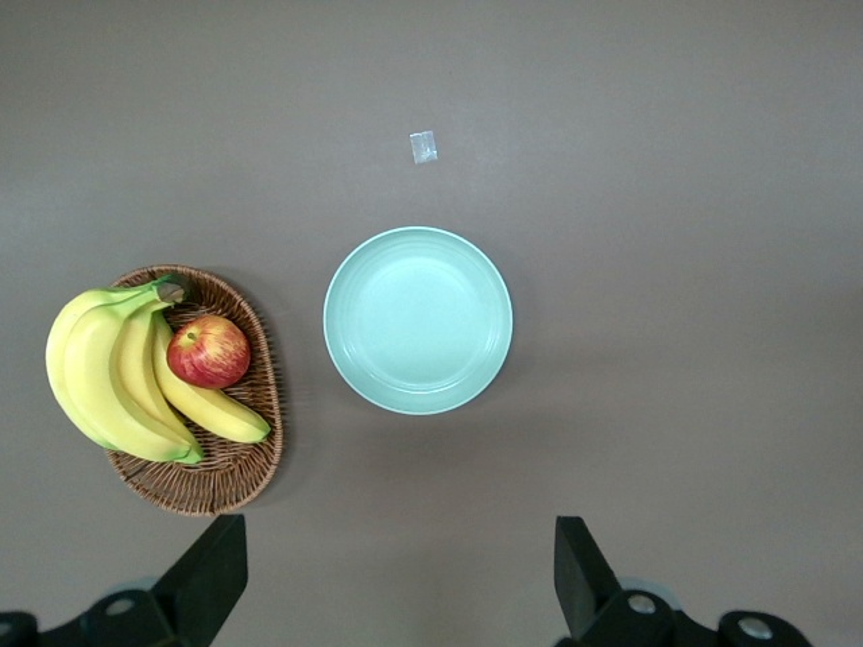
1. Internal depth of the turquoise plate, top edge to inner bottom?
~0.02 meters
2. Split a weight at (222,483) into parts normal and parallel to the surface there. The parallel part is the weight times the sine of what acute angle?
~33 degrees
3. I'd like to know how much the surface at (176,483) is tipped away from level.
~27 degrees
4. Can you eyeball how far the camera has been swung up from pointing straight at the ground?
~9 degrees
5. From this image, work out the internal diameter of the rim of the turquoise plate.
~0.19 meters
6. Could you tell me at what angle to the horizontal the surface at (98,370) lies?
~46 degrees
